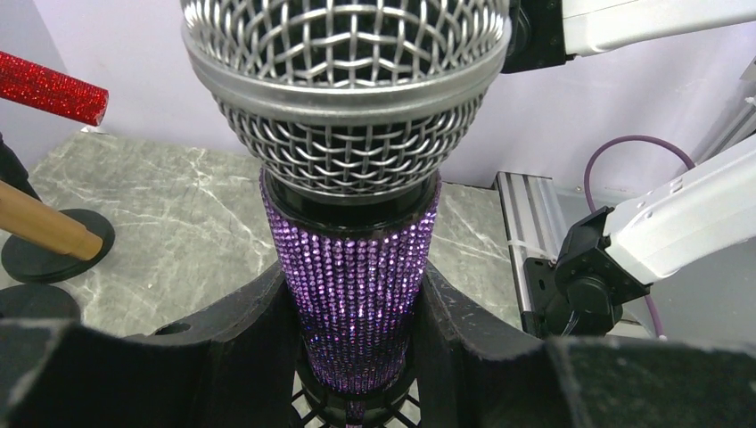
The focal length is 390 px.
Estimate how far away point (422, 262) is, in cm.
9.9
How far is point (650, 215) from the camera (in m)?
0.304
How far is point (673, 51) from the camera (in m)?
0.498
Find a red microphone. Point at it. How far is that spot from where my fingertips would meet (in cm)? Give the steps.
Where the fingertips would meet: at (361, 261), depth ≈ 14.9 cm
Red microphone: at (35, 86), depth ≈ 33.8 cm
Forward = object depth - fingertip depth = 33.8 - 14.9 = 18.9 cm
Right of the fingertips ≈ -29.7 cm
Down from the fingertips ≈ -13.2 cm
Total distance = sqrt(forward^2 + right^2 + down^2) = sqrt(18.9^2 + (-29.7)^2 + (-13.2)^2) = 37.6 cm
